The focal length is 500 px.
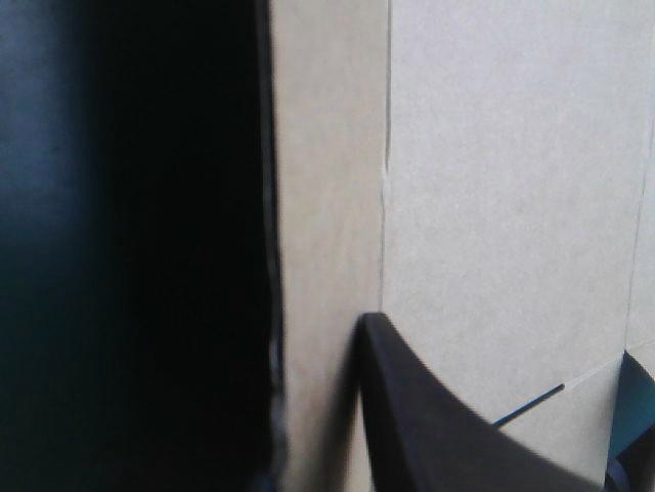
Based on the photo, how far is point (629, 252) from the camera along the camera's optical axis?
266mm

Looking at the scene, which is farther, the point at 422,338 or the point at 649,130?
the point at 649,130

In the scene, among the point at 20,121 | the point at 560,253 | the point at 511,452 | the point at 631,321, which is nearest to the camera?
the point at 511,452

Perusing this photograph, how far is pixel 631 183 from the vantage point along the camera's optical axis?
0.254m

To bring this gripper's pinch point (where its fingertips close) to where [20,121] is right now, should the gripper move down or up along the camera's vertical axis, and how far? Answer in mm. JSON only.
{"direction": "up", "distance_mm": 50}

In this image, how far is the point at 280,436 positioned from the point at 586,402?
24.6cm

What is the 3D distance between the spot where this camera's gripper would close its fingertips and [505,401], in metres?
0.135

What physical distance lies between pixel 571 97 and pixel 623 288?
0.118 meters

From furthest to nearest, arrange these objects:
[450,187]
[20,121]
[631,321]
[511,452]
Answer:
[631,321] → [450,187] → [20,121] → [511,452]

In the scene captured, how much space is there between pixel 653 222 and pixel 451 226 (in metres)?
0.162

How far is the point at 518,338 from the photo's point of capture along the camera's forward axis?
0.219 meters

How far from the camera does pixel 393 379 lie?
8.7cm

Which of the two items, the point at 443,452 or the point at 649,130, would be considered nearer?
the point at 443,452

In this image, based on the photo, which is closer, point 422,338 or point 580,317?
point 422,338

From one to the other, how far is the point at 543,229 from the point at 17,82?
0.642ft

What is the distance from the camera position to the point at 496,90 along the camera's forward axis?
18.3 cm

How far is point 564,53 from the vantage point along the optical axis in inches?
7.99

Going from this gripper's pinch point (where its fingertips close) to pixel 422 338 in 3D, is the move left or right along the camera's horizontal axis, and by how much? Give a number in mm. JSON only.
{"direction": "right", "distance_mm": 34}

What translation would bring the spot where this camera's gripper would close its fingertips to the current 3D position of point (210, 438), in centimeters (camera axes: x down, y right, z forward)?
(-0.1, -1.8, -4.8)

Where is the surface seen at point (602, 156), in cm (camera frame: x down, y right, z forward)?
(-2.9, 12.7, 23.3)

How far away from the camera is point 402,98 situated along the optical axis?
156 mm

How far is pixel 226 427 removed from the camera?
0.074 m

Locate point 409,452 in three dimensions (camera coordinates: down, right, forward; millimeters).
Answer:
(30, 11, 66)

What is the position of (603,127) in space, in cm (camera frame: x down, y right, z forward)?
(-4.2, 12.6, 23.0)

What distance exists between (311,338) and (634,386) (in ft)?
0.927

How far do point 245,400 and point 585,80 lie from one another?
0.661ft

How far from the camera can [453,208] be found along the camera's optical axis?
18.1 centimetres
